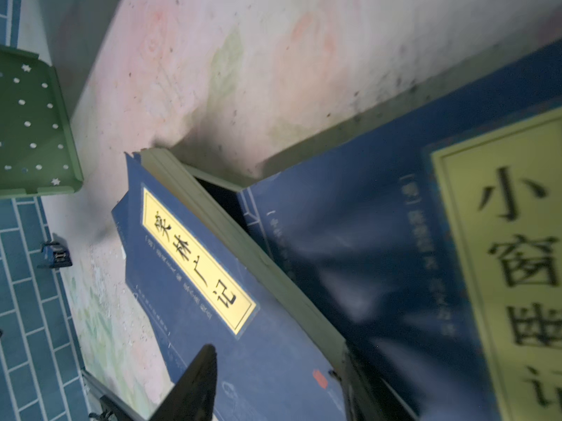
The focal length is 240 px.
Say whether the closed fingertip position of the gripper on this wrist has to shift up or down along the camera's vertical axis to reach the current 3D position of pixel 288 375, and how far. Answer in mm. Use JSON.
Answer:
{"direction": "down", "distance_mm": 18}

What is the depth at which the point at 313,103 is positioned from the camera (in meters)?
0.120

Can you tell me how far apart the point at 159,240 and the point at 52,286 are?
2.420 feet

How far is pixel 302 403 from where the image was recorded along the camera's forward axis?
10.8 cm

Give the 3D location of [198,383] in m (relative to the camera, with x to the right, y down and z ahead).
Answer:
(-0.027, 0.053, 0.075)

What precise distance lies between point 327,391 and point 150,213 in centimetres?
13.6

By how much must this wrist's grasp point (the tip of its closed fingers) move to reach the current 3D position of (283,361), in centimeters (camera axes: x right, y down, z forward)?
(0.5, 1.2, 1.7)

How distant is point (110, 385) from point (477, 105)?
67.4 centimetres

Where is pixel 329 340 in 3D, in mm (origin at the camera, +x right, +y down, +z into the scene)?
(21, 52, 100)

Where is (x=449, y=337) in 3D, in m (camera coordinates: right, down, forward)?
(0.057, 0.041, 0.081)

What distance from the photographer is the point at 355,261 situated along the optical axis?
9.6 cm

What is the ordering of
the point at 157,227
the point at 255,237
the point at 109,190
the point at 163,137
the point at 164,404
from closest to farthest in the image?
the point at 164,404, the point at 255,237, the point at 157,227, the point at 163,137, the point at 109,190

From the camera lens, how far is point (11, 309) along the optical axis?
1.826ft

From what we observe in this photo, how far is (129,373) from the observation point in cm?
37.2

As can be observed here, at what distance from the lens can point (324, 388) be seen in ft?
0.322

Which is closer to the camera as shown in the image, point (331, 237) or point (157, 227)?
point (331, 237)

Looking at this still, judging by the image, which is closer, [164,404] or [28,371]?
[164,404]

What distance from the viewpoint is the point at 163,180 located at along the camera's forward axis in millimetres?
138

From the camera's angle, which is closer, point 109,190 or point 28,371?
point 109,190

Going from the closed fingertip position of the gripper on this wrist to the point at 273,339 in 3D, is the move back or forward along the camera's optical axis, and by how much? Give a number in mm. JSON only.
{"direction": "forward", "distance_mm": 17}

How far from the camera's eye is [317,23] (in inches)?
4.47

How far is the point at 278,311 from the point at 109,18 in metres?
0.304

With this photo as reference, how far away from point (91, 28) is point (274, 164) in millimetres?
291

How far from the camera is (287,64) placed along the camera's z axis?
125mm

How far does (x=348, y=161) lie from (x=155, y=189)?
112mm

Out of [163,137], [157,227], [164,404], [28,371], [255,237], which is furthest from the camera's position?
[28,371]

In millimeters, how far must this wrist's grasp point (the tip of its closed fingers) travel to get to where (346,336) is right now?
35
